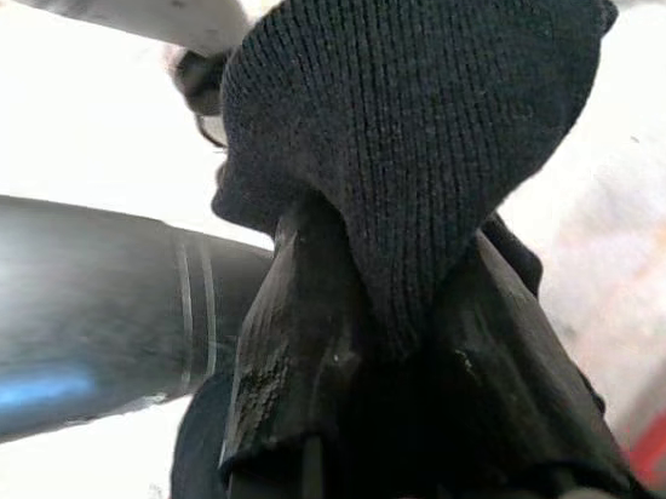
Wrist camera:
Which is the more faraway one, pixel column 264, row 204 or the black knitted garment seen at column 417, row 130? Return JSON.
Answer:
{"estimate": "pixel column 264, row 204"}
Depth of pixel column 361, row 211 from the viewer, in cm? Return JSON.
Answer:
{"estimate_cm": 6.1}
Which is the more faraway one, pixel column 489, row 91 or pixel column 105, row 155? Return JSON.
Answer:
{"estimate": "pixel column 105, row 155"}
